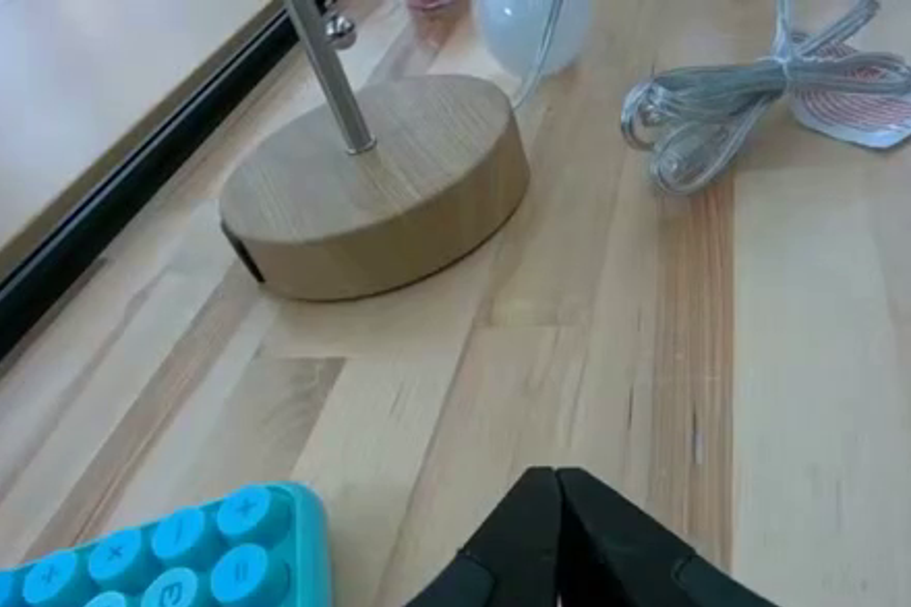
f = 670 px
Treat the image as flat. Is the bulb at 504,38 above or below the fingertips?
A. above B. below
A.
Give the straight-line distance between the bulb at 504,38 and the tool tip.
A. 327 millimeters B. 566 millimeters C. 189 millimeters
A.
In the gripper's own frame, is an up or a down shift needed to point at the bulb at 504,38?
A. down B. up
B.
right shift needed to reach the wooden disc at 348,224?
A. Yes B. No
B.
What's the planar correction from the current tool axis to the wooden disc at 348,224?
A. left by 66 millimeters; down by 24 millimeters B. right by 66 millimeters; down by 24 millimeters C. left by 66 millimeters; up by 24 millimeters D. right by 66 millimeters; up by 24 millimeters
C.
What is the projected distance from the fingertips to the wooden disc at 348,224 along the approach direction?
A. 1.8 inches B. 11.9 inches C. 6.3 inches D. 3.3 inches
C.
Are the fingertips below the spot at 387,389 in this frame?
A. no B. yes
B.
